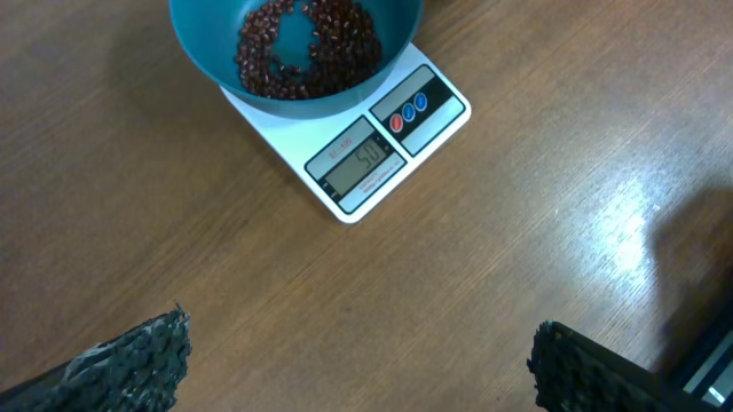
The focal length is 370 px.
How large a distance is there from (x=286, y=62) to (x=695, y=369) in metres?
0.406

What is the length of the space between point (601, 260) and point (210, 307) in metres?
0.330

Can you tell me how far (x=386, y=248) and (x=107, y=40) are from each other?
0.331m

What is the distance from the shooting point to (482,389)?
29.1 centimetres

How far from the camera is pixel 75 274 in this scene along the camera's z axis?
0.998ft

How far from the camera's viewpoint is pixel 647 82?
0.352 m

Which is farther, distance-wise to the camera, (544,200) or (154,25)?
(154,25)

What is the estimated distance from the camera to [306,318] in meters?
0.300

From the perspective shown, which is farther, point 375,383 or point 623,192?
point 623,192

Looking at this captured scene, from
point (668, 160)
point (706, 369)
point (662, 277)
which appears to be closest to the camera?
point (706, 369)

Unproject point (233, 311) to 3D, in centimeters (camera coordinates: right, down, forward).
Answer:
(-10.9, 8.5, 30.0)

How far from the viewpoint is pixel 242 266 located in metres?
0.308

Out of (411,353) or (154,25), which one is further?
(154,25)

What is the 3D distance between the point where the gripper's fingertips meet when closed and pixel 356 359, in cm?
21.7

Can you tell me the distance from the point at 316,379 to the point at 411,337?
8.2cm

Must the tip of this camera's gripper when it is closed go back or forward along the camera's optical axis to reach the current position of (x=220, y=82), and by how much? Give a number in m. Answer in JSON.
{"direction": "forward", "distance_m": 0.136}

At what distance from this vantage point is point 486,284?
309mm

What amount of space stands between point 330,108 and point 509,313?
216mm

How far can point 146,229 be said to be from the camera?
0.313 metres

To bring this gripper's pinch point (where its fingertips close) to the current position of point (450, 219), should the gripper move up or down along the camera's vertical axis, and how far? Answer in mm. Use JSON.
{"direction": "up", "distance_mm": 23}

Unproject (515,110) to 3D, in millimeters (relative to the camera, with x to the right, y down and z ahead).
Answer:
(138, -90, 343)

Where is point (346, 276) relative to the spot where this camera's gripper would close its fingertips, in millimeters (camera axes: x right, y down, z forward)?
(-16, 24, 213)

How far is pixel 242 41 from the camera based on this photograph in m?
0.307

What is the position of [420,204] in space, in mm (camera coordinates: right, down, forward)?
(46, -2, 322)

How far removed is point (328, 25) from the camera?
312 mm

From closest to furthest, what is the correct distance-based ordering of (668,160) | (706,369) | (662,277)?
(706,369) < (662,277) < (668,160)

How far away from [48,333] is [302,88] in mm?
282
